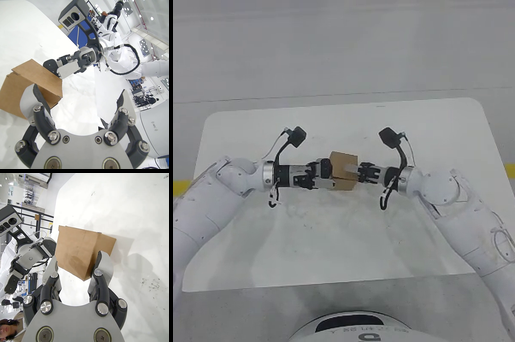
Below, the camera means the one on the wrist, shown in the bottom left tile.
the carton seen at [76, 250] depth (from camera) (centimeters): 13.2
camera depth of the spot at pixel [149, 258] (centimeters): 12.6
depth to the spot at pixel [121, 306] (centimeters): 6.8
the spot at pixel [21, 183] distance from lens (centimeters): 280.9
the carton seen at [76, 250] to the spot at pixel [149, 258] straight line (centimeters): 12.0
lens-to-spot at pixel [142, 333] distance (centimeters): 12.6
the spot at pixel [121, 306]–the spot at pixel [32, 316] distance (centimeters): 7.4
